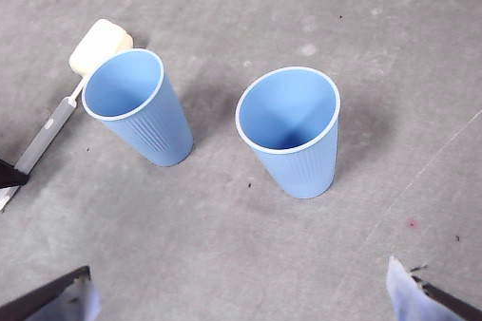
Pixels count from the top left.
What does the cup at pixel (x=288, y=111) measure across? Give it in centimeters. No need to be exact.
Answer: 8 cm
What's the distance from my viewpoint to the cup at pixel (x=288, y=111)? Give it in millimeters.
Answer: 389 mm
